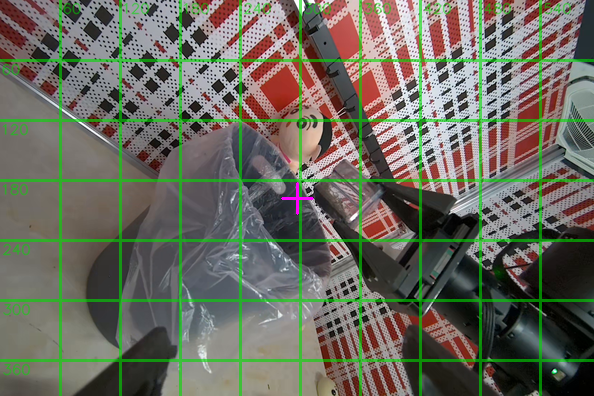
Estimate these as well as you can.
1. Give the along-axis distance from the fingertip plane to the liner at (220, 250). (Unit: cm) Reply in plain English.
The liner at (220, 250): 10.0 centimeters.
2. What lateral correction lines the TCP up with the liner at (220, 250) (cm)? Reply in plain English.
For the liner at (220, 250): 5.3 centimeters left.
